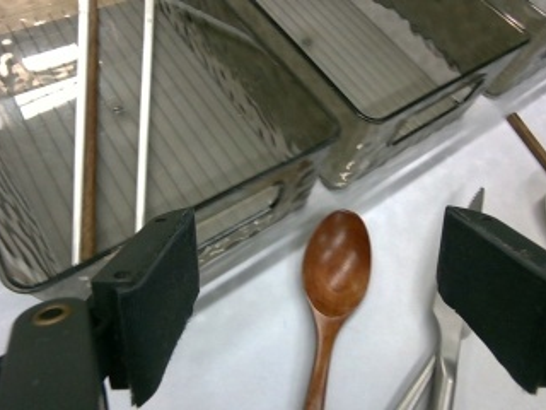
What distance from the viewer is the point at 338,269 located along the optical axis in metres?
0.213

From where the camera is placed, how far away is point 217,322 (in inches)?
8.23

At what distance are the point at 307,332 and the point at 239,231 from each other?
70mm

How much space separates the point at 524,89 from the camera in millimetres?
326

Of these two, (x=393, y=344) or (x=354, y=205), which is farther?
(x=354, y=205)

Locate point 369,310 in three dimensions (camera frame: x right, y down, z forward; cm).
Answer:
(5.9, 6.3, 22.1)

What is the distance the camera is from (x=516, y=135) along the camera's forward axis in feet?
0.984

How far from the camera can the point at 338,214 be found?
0.742ft

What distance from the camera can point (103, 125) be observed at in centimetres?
25.7

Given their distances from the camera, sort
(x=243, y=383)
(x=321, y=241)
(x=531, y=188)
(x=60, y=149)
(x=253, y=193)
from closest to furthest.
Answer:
(x=253, y=193) < (x=243, y=383) < (x=321, y=241) < (x=60, y=149) < (x=531, y=188)

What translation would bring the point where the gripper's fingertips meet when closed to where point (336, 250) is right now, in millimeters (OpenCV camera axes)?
(23, 19, 104)

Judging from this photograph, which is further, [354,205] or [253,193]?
[354,205]

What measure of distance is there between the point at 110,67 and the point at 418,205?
0.249 meters

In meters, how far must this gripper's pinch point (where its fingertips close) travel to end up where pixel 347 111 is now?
0.100

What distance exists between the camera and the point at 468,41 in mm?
273

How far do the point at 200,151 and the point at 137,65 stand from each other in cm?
9.1

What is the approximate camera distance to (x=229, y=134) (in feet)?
0.871

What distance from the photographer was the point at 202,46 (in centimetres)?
28.3

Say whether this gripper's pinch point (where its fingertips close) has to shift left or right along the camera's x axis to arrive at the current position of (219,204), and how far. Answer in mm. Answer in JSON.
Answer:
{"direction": "left", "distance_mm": 38}

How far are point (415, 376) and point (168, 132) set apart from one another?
221 millimetres

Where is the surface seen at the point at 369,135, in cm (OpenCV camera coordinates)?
(5.2, -3.7, 19.9)

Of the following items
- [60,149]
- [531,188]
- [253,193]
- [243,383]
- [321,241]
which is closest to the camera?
[253,193]

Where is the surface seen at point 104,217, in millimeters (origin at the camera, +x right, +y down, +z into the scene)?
(-101, 8, 228)

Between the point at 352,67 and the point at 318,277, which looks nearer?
the point at 318,277

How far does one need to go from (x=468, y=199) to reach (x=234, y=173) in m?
0.171

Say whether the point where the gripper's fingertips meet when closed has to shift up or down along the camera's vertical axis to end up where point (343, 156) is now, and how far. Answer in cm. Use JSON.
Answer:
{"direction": "up", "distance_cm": 3.7}

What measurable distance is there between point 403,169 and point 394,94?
7.2 cm
